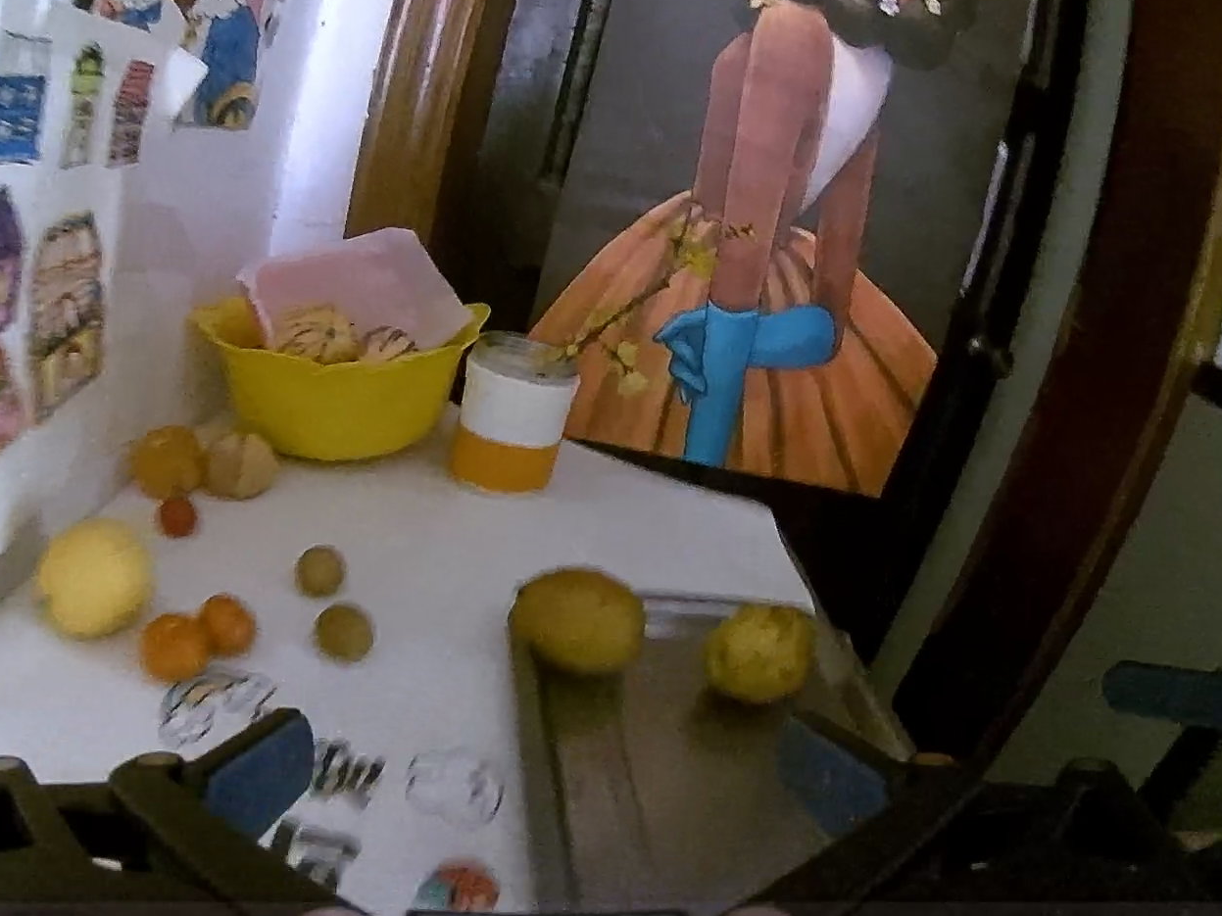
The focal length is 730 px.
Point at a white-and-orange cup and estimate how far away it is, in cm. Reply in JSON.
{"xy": [519, 392], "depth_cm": 49.2}
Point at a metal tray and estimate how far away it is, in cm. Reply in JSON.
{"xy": [656, 795], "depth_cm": 30.6}
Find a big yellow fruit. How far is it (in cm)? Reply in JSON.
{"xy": [95, 569], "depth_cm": 28.1}
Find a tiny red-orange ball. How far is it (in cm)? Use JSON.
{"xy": [176, 516], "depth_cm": 38.6}
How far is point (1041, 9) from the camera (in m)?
0.669
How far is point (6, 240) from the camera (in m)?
0.227
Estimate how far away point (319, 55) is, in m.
0.506
